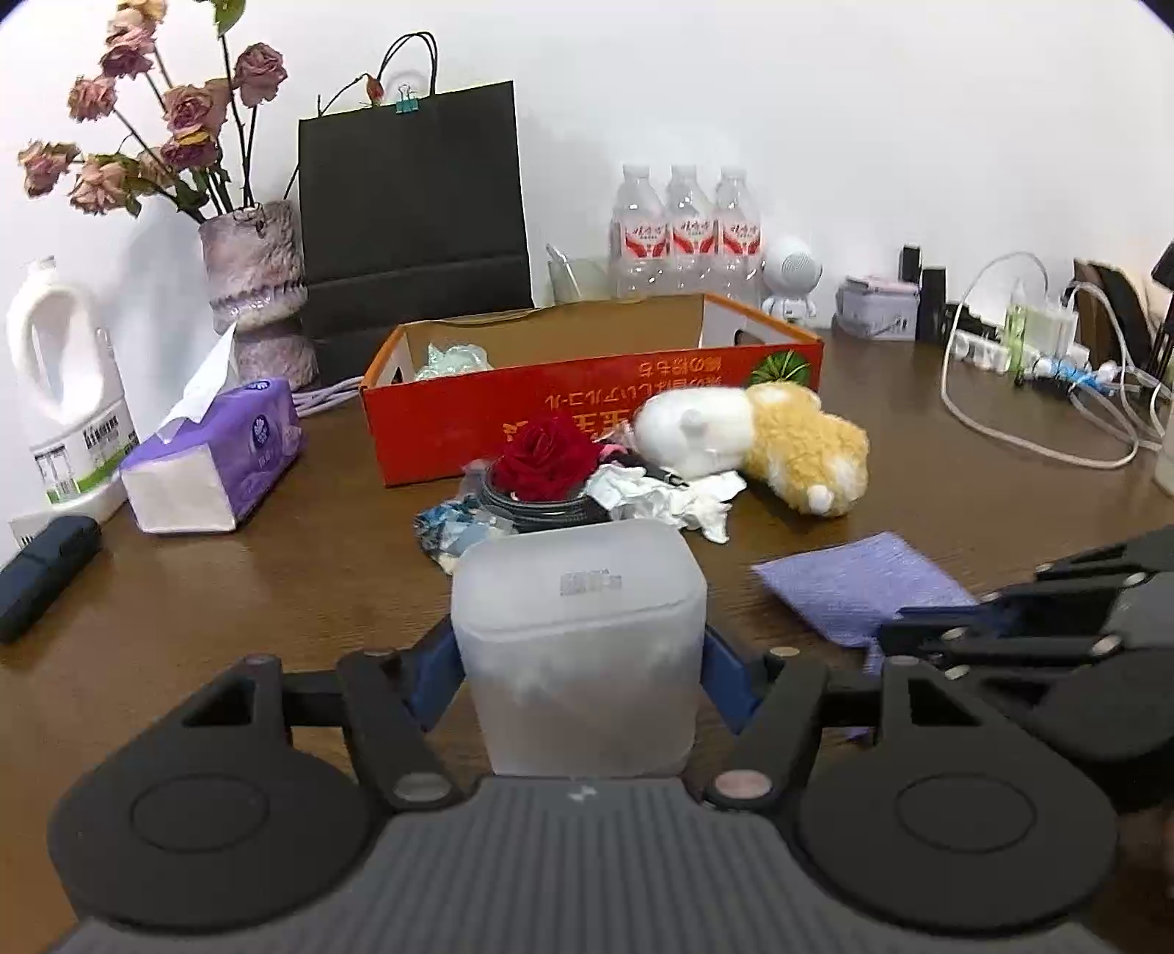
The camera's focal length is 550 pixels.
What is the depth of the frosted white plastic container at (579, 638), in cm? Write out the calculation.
Actual size: about 5.5 cm
Opposite edges: (460, 653), (702, 646)
Size in pixels = sqrt((702 - 460)^2 + (653 - 646)^2) = 242 px
Distance = focal length * actual size / size in pixels = 550 * 5.5 / 242 = 12.5 cm
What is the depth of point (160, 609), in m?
0.245
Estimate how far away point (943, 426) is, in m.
0.398
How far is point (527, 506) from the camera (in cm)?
28.3
